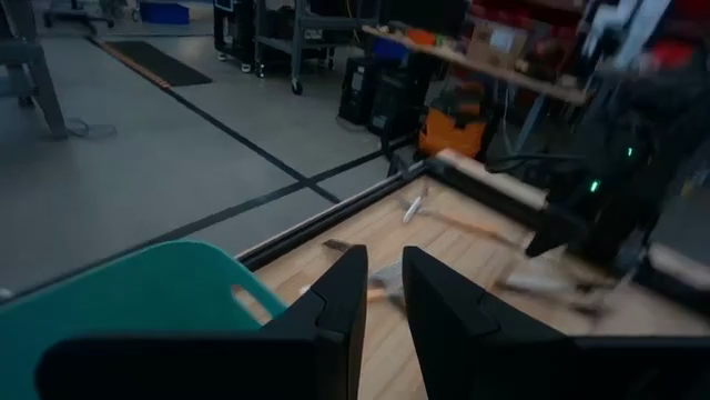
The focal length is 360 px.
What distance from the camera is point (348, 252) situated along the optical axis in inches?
3.91

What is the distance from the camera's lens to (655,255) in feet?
2.261

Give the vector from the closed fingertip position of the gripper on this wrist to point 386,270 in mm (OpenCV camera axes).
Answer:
(33, 80, 423)

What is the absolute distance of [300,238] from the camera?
0.546 meters

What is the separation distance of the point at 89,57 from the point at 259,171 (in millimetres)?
2633

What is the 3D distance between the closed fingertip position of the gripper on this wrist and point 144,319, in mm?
335

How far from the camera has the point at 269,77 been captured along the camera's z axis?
156.92 inches

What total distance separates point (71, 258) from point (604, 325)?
1840 mm

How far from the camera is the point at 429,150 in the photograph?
112.48 inches

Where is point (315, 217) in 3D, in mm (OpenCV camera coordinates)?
(-68, 23, 592)

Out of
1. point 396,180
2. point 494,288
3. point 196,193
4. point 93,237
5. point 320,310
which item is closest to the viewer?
point 320,310

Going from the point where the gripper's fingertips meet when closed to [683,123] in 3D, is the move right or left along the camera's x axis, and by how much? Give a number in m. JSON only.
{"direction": "right", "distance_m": 0.373}

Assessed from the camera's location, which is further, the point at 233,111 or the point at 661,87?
the point at 233,111

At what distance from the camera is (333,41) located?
4027 millimetres

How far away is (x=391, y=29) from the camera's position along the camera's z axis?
10.528 feet

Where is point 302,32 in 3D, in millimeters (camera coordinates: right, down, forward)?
(-555, -1718, 3607)

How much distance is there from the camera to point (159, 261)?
334 mm

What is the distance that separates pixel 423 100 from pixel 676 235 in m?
2.184

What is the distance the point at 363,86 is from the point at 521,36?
1.293m

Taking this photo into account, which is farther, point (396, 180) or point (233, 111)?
point (233, 111)

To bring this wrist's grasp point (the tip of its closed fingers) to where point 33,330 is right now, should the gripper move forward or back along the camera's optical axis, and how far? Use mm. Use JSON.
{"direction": "forward", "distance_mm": 164}

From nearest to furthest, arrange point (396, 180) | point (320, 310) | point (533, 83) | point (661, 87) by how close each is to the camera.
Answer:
point (320, 310) < point (661, 87) < point (396, 180) < point (533, 83)

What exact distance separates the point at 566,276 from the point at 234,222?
5.298 feet

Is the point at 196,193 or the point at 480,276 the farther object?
the point at 196,193

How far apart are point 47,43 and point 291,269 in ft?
15.329

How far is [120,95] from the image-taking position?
9.583 feet

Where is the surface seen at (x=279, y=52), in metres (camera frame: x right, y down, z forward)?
(-0.886, -1.702, 4.050)
